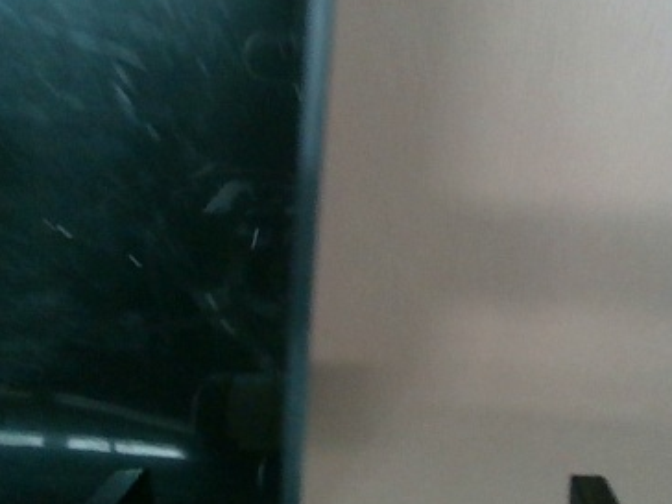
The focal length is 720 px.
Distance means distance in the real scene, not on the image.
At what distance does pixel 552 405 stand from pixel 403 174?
3.74 inches

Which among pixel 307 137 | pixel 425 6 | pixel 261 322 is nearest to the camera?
pixel 307 137

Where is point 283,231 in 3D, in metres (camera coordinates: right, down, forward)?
(-0.016, -0.007, 0.229)

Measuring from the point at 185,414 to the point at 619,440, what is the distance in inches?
5.86

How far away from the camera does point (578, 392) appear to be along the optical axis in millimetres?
238

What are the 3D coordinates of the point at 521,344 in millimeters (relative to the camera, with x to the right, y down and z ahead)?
(62, 31, 235)

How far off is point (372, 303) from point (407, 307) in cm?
1.2

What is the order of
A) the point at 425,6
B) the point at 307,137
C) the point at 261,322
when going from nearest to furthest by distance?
the point at 307,137, the point at 425,6, the point at 261,322

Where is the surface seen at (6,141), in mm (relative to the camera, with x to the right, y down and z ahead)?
(-98, -34, 225)

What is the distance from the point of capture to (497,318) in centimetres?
23.3

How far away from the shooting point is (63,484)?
254 mm

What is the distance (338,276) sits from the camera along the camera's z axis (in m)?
0.232

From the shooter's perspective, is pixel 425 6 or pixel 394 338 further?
pixel 394 338

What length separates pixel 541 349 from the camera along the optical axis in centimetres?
23.5

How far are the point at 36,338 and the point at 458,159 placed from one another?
0.147m

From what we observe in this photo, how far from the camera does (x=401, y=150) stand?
221 millimetres

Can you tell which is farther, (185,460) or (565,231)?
(185,460)

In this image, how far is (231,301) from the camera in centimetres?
23.5

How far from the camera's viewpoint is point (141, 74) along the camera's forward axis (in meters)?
0.218

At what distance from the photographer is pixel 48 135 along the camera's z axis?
0.735 feet

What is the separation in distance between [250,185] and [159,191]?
0.028m

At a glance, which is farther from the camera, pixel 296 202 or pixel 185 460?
pixel 185 460

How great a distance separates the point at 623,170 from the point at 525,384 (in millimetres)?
79
